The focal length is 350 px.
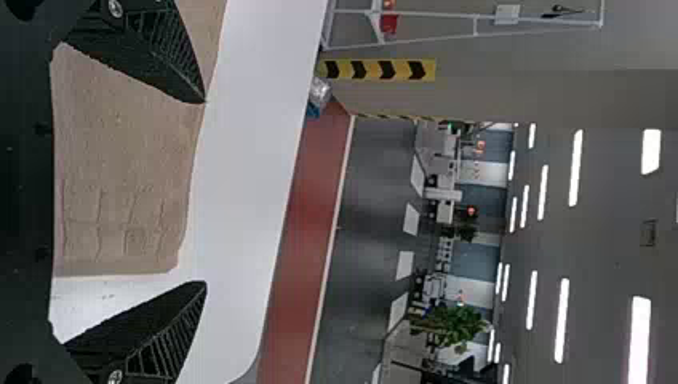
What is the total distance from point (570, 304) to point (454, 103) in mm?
4342

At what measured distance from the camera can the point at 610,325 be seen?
372.4cm

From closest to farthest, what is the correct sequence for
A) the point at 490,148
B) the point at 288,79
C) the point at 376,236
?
the point at 288,79 → the point at 376,236 → the point at 490,148

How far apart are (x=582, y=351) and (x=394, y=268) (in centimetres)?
284.6

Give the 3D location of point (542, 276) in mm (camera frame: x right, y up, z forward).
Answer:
(3965, -1705, 6882)

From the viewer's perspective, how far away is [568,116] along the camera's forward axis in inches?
92.11

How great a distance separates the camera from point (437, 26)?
2.116 meters

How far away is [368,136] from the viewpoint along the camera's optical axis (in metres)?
3.771

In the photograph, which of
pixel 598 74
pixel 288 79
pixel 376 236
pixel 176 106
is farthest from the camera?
pixel 376 236

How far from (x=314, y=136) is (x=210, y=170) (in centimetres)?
215.7

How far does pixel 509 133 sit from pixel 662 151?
10212 millimetres

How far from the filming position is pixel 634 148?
3721 mm

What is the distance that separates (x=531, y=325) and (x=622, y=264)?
4131mm

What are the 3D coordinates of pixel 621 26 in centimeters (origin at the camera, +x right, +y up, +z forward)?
(143.0, 84.8, 177.8)

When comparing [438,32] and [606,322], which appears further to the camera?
[606,322]

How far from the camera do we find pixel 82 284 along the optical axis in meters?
0.279

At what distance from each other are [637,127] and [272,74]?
2.774 meters

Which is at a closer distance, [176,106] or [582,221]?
[176,106]

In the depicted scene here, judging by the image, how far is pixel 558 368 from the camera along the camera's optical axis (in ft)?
16.898

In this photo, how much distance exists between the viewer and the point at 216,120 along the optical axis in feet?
1.270

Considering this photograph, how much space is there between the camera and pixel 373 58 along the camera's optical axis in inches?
86.88

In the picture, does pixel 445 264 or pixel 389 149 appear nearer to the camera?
pixel 389 149

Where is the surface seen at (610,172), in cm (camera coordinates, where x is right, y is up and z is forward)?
(331.9, 23.2, 429.4)
